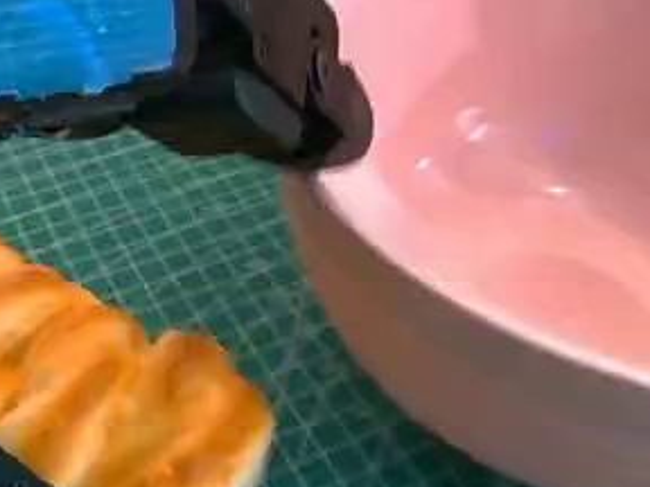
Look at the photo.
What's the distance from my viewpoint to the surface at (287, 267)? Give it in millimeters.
It's roughly 296 mm from the lens.
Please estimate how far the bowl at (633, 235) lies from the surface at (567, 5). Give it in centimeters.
Looks like 7.2 cm.
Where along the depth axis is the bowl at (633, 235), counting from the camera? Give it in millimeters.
283 mm, roughly.
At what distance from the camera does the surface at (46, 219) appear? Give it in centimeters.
About 29.5 cm.
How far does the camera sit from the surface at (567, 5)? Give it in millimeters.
I'd estimate 281 mm.
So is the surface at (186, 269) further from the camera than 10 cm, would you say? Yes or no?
Yes
